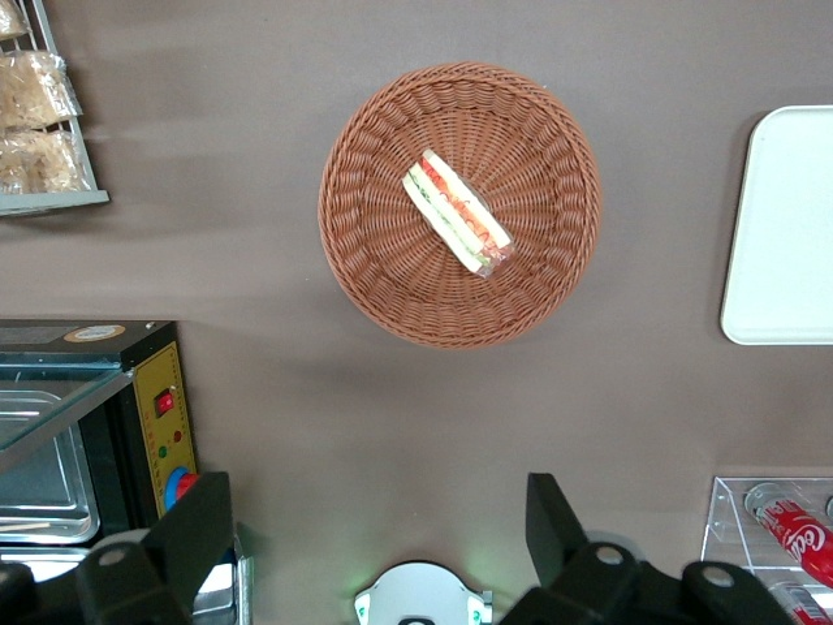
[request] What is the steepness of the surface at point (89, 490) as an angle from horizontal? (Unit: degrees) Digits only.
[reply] 20
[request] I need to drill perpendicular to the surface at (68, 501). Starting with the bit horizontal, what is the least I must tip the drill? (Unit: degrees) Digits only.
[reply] 83
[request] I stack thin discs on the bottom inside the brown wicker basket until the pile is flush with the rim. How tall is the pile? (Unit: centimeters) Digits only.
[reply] 4.2
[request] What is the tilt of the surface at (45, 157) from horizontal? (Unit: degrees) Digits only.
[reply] 16
